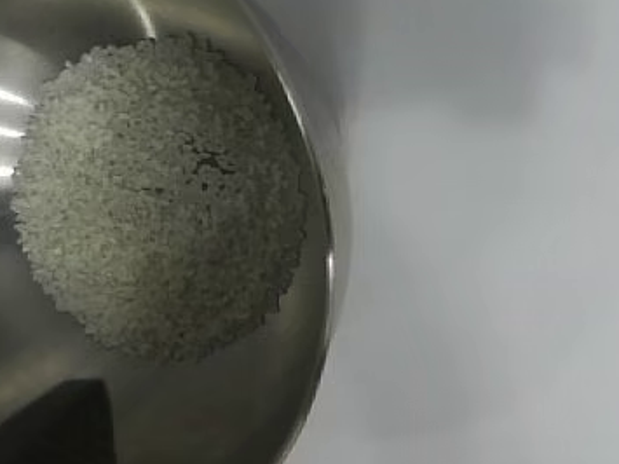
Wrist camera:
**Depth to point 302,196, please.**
302 mm

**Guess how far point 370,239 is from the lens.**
302 mm

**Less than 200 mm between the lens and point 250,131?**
no

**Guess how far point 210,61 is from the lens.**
302 mm

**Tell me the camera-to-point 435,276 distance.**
295 mm

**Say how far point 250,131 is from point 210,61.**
26 mm

